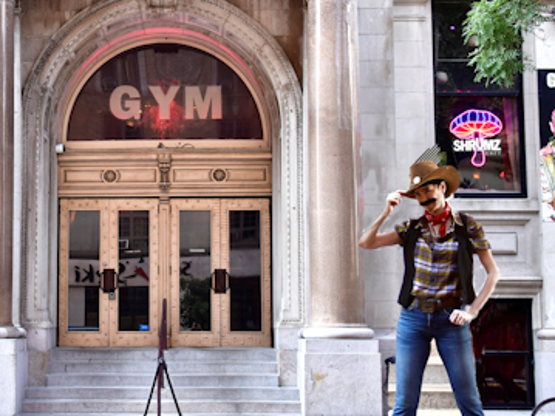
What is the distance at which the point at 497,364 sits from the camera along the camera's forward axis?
50.7 feet

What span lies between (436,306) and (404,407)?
0.80m

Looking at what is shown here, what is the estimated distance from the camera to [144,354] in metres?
15.0

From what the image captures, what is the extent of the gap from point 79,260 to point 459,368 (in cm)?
871

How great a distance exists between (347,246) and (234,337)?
2.97 m

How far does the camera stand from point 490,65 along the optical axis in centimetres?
1160

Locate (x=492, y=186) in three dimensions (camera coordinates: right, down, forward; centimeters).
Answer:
(308, -33, 1565)

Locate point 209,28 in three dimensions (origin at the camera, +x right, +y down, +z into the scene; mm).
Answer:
(-989, -2631, 15182)

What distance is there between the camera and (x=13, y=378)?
1293 centimetres

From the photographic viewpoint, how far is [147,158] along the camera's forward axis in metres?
15.7

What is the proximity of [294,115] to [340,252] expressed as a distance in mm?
2408

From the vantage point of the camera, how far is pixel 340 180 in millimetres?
13483

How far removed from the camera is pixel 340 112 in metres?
13.5

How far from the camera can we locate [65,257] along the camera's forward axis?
1554 cm

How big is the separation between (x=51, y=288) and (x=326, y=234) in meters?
4.35

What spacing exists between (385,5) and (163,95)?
3.60 meters

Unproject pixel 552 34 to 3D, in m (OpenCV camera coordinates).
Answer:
(3.93, -2.51, 15.49)

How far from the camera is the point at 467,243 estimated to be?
8.24 metres
